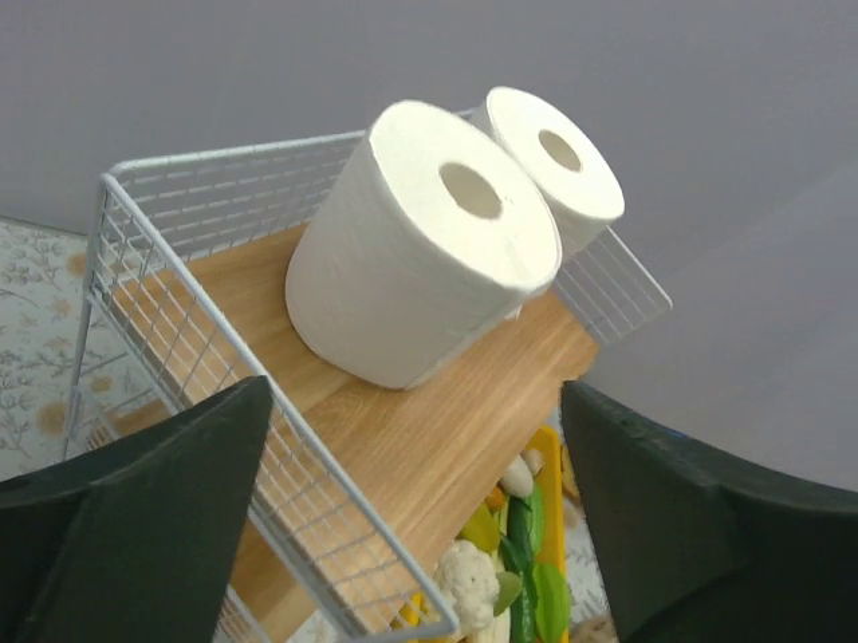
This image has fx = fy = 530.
fingertip-to-big white paper towel roll at (431, 240) lateral offset: Right 0.6 cm
